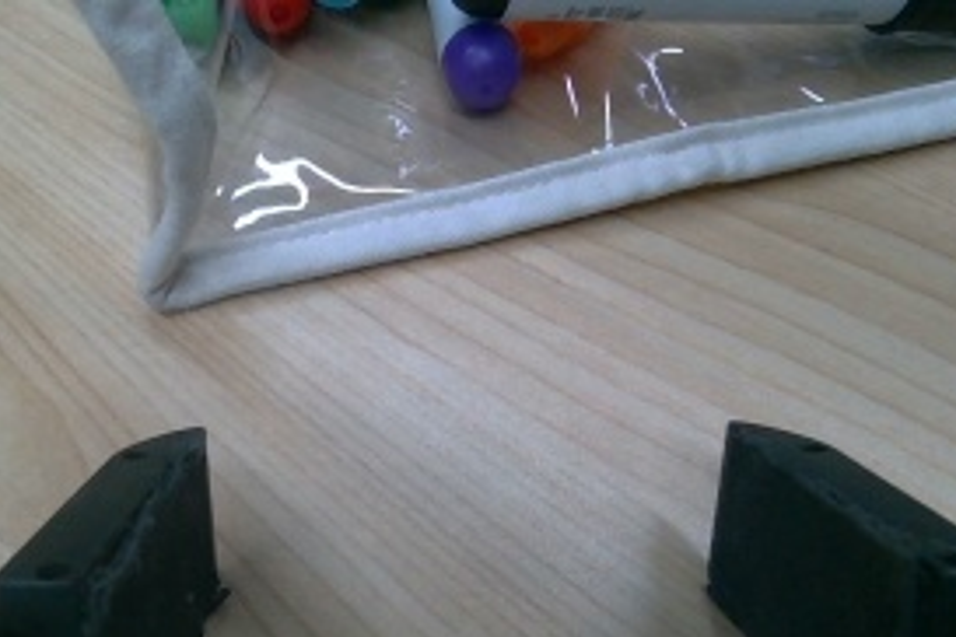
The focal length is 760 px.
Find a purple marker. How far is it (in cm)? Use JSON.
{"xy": [478, 43], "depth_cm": 14.2}
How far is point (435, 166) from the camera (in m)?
0.146
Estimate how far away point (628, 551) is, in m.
0.108
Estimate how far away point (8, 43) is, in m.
0.166
